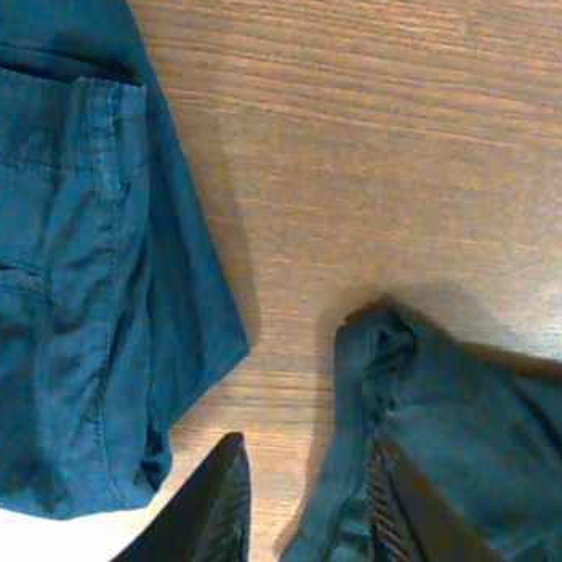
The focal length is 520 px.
Centering the tool tip on the dark cloth at (20, 330) calls for a sideways translation of 15.1 centimetres left.
Moving straight along its axis, the tool tip reaches the level of the dark cloth at (20, 330) after 15.6 centimetres.
